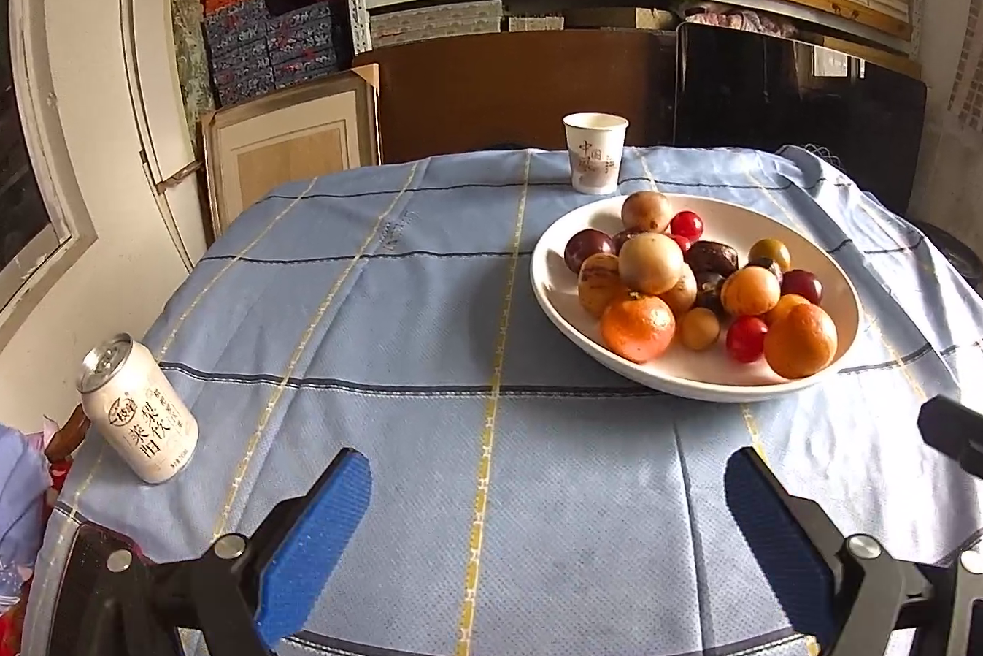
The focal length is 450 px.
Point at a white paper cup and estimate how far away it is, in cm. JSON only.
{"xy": [595, 136], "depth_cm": 45.1}
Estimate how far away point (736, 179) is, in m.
0.546
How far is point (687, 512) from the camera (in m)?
0.211
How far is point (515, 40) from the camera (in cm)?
107.8
